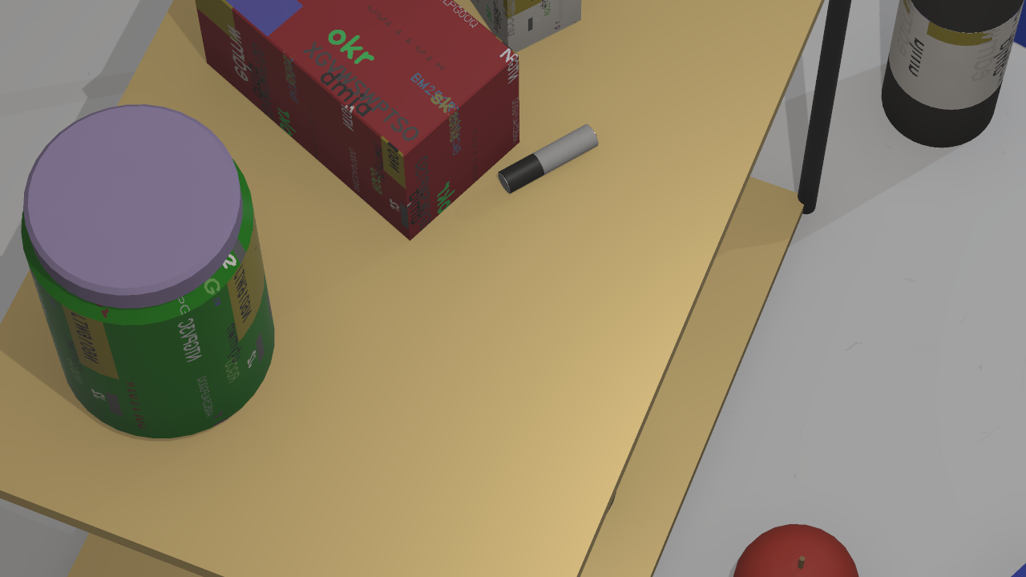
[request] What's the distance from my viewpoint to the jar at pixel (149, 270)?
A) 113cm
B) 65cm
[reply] A
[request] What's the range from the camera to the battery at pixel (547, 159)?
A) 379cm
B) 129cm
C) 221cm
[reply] B
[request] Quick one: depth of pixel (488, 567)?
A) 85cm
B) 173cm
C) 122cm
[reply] C
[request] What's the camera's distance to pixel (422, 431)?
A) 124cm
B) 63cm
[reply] A
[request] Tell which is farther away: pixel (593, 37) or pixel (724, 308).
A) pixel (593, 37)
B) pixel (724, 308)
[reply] B
